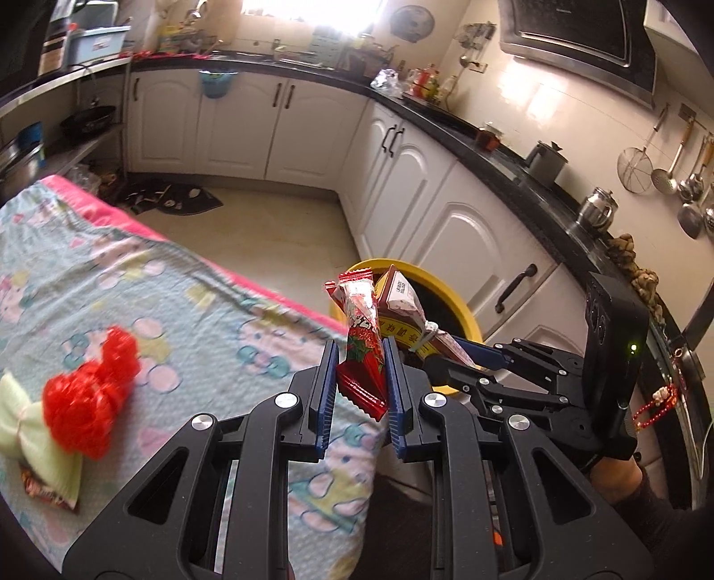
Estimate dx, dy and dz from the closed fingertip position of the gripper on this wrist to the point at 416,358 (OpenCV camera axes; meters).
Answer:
(0.046, 0.021, 0.071)

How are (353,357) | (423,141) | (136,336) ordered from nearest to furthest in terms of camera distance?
(353,357) < (136,336) < (423,141)

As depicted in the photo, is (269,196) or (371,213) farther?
(269,196)

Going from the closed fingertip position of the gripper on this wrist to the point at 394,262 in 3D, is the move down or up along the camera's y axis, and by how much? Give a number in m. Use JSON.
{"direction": "up", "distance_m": 0.076}

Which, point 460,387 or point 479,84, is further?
point 479,84

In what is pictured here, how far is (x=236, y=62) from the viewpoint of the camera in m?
0.84

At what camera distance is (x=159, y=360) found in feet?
0.65

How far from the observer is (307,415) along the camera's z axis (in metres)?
0.07

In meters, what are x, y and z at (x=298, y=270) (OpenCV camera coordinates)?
(-0.243, -0.058, 1.139)

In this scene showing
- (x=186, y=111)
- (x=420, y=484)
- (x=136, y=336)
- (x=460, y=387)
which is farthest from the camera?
(x=186, y=111)

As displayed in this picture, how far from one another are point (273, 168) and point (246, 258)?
0.57m

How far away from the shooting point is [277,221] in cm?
132.2

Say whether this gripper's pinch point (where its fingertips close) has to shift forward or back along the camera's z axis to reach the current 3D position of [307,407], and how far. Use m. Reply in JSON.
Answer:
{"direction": "back", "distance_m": 0.053}

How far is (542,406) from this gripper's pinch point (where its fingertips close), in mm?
127

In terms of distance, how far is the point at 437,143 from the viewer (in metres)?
0.70

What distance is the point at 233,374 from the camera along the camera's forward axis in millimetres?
224

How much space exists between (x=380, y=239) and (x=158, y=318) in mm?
856

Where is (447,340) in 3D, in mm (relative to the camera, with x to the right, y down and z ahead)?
(66, 41, 191)

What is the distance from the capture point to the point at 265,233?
4.038 ft

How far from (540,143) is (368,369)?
3.385ft

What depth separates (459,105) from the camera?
1.30m

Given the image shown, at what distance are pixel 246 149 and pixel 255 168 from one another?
0.13 metres

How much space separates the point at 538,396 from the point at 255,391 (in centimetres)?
22.3

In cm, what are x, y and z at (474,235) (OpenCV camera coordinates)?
(26.4, -11.0, 57.2)

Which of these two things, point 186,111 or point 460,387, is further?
point 186,111

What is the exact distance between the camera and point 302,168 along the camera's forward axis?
1378 mm

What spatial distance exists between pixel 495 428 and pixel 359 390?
0.06m
